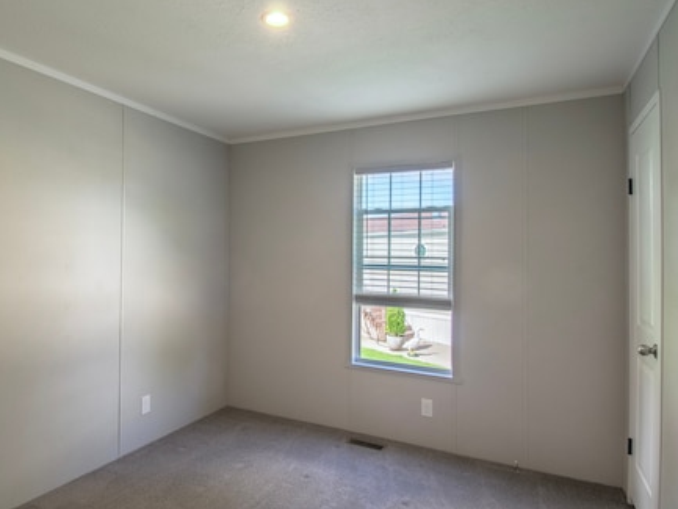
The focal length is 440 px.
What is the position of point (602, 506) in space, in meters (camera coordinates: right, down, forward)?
(1.49, 1.46, 2.82)

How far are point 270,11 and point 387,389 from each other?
280 centimetres

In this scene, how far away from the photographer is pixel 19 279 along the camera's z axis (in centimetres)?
227

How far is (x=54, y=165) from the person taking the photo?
8.04ft

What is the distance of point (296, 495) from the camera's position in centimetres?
268

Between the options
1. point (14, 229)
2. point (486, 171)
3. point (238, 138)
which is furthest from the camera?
point (238, 138)

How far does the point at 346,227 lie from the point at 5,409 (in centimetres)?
262

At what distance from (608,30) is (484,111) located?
1084 millimetres

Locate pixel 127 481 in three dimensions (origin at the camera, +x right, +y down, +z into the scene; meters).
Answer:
(-1.35, 1.44, 2.67)

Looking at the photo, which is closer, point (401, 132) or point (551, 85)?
point (551, 85)

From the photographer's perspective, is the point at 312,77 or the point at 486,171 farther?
the point at 486,171

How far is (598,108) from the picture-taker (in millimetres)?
3069

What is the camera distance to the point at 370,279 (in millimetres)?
3683

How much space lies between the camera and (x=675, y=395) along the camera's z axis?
1979 mm

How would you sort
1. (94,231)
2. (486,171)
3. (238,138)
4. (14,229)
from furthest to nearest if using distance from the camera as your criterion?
1. (238,138)
2. (486,171)
3. (94,231)
4. (14,229)

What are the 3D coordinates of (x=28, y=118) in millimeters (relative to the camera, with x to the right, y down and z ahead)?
(-1784, -783, 2296)

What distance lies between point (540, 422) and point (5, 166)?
3.69 meters

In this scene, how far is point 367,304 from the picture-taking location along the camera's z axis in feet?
12.1

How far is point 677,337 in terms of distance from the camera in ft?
6.47

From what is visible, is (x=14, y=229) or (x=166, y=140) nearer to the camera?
(x=14, y=229)

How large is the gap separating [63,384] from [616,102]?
12.8 feet

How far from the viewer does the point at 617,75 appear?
2.82m

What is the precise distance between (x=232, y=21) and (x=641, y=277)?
101 inches
